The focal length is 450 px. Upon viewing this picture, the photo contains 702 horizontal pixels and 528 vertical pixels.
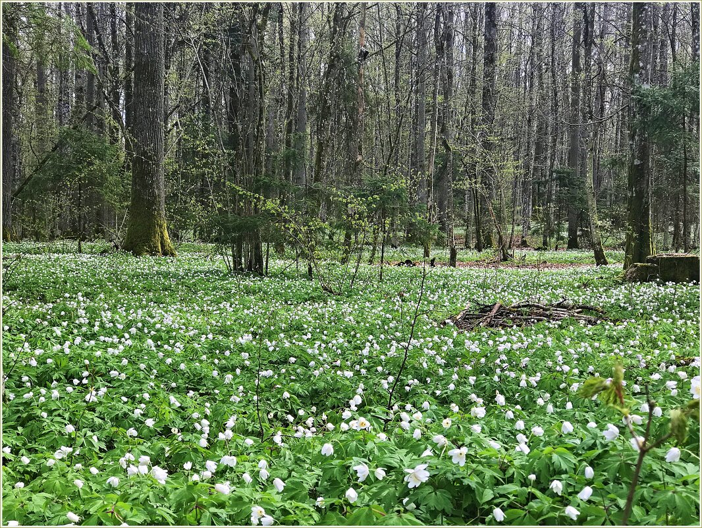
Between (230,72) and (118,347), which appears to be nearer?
(118,347)

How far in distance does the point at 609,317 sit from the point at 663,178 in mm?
15849

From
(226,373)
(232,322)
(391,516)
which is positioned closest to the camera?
(391,516)

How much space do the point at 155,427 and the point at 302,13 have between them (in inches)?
797

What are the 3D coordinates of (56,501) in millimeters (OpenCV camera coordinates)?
(-1437, 1156, 2197)

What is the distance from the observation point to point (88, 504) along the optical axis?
2094 mm

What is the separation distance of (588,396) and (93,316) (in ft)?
20.8

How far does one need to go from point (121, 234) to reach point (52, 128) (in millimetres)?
11338

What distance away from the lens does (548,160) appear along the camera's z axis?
33.8 m

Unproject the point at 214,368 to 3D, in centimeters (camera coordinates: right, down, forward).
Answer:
(-137, 104, 452)

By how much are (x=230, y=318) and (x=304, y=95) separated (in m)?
16.6

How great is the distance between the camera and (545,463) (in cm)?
204

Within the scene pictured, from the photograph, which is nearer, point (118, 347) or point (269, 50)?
point (118, 347)

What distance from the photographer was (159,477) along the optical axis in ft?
7.07

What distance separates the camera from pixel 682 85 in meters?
9.81

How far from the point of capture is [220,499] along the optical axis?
2.06m

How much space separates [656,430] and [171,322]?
5351 mm

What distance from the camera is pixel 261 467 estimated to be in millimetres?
2330

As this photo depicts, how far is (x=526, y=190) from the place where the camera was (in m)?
37.5

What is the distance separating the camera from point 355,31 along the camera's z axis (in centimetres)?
2514

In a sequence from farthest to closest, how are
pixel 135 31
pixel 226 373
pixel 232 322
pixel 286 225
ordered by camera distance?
pixel 135 31
pixel 286 225
pixel 232 322
pixel 226 373

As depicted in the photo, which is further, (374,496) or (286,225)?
(286,225)

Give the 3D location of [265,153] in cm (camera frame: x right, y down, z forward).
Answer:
(-232, -299, 1216)
